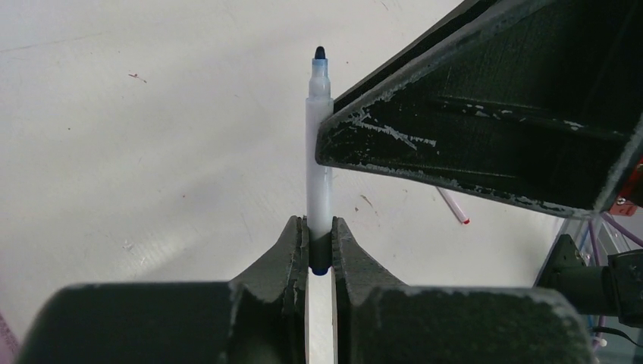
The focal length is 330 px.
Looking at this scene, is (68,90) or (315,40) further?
(315,40)

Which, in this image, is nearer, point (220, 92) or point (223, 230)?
point (223, 230)

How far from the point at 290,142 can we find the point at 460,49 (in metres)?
0.214

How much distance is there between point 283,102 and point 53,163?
0.564 ft

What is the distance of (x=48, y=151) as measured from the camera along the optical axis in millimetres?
196

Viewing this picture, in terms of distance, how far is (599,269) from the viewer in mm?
417

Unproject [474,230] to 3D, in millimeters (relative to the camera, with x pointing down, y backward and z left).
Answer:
(56, -394, -179)

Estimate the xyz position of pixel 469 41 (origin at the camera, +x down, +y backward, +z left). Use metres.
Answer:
(-0.036, -0.082, -0.036)

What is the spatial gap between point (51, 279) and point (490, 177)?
22.5 cm

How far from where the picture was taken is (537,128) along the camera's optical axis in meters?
0.089

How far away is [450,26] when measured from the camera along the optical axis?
0.100 meters

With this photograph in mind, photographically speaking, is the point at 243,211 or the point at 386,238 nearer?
the point at 243,211

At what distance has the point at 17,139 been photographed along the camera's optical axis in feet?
0.621

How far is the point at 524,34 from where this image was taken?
0.266ft

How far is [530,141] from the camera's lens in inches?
3.59

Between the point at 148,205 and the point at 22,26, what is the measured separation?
5.34 inches

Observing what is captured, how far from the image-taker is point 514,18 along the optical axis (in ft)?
0.257
